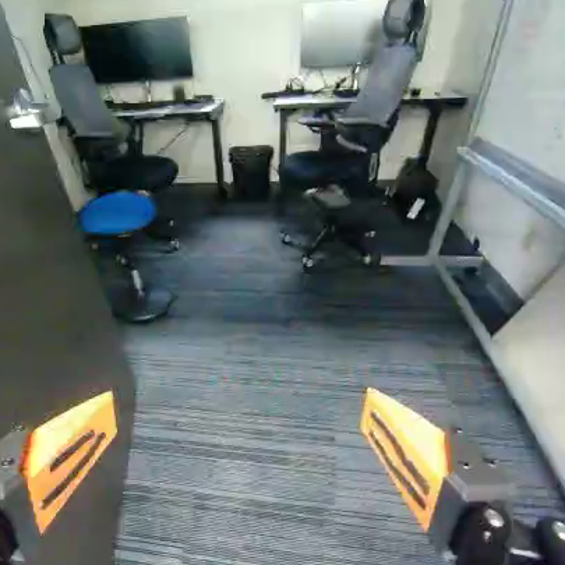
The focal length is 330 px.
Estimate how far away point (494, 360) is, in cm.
127.7
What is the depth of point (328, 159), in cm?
184.3
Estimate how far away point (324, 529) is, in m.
0.930
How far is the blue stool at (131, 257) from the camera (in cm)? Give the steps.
Actual size ≈ 59.7 cm
Endpoints: (110, 193), (152, 319)
Apparent size = √((152 − 110)² + (319 − 193)²) = 133 px
Depth = focal length × actual size / apparent size = 330 × 59.7 / 133 = 148.1 cm
